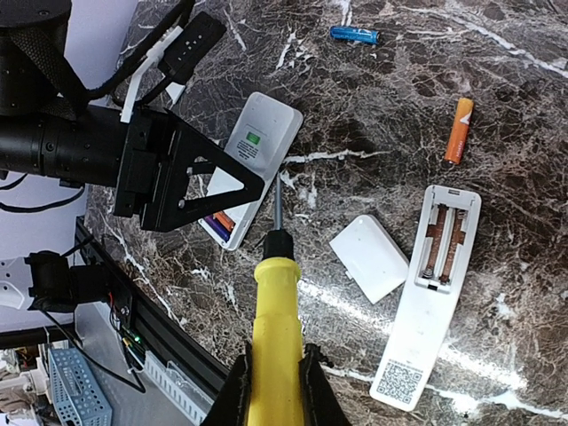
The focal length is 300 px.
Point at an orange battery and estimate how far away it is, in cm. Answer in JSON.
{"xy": [458, 137], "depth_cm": 16.2}
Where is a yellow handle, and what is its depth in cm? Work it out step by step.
Pixel: (277, 335)
Endpoints: (252, 341), (302, 341)
Apparent size = 302 - 252 = 50 px
Actual size ≈ 1.6 cm
Depth = focal length · actual size / apparent size = 300 · 1.6 / 50 = 9.6 cm
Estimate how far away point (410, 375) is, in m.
0.163
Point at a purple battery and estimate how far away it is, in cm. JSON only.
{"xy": [222, 231], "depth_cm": 27.2}
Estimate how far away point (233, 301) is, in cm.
28.2
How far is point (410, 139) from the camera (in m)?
0.189
